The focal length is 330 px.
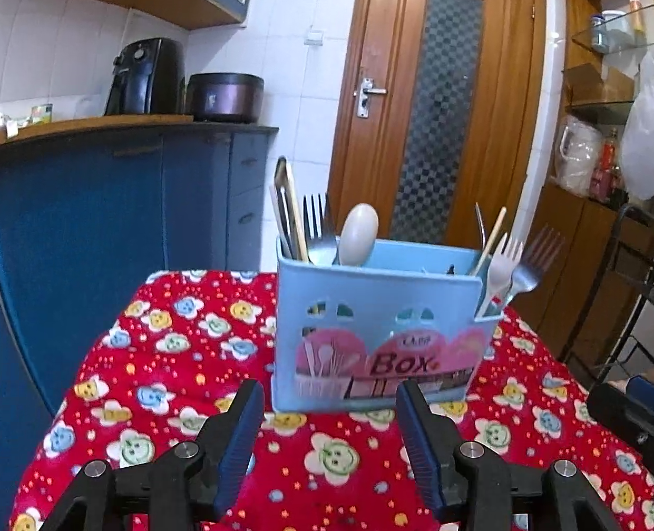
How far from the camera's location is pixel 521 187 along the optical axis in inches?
49.81

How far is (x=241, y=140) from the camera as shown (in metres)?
1.093

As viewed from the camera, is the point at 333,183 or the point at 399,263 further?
the point at 333,183

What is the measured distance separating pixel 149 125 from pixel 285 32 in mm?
982

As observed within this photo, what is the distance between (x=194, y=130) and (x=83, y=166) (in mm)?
392

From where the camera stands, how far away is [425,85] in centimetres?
118.9

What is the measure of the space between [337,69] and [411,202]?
2.233 ft

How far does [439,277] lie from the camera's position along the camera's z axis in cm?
21.1

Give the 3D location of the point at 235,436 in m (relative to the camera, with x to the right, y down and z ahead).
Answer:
(-0.026, 0.047, 0.080)

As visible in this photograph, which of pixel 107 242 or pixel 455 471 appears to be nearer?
pixel 455 471

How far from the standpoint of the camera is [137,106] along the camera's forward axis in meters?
0.749

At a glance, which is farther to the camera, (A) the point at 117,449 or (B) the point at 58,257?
(B) the point at 58,257

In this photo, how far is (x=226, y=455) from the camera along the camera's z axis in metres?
0.071

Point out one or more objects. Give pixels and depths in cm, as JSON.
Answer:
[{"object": "white plastic fork", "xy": [500, 271], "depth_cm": 26.5}, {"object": "red flowered cloth", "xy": [329, 469], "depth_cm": 19.5}, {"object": "cream spoon", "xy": [358, 234], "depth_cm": 25.3}, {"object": "light blue utensil box", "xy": [377, 326], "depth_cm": 21.9}, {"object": "wooden door", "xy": [440, 105], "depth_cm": 121.4}]

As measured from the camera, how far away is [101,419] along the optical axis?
0.647ft

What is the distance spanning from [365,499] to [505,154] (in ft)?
4.786

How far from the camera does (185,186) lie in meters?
0.808

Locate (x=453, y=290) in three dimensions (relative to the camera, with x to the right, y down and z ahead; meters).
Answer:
(0.089, 0.016, 0.218)
